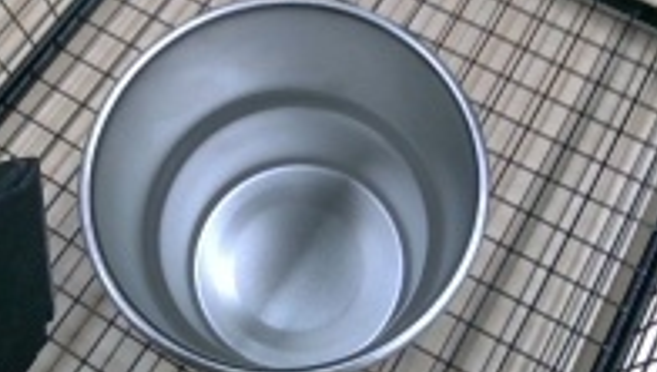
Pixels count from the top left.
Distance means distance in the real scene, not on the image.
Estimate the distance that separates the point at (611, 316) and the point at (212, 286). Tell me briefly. About 12.0cm.
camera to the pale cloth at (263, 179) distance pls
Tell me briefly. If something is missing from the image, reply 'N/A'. N/A
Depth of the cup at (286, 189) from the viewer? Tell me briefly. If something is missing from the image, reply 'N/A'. I'd say 22.5cm.
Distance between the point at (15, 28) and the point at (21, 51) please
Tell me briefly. 1.0cm or so.
